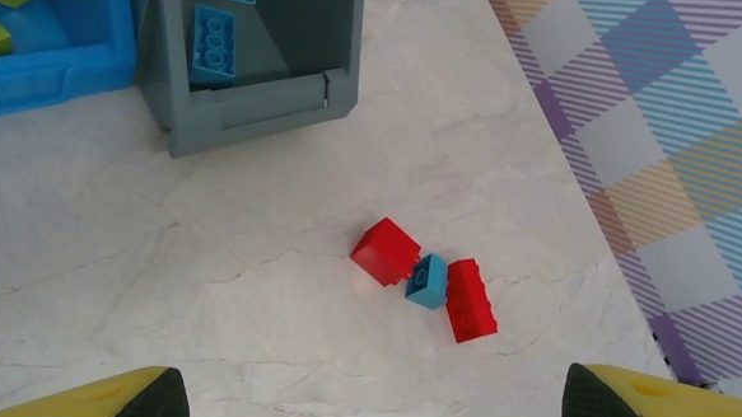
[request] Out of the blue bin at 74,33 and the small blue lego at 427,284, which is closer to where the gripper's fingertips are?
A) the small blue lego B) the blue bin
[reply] A
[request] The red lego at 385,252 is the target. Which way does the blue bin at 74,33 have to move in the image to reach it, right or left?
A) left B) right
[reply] B
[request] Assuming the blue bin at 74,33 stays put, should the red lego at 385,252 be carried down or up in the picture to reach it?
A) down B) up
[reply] B
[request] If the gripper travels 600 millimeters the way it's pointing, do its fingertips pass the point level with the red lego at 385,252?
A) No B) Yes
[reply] B
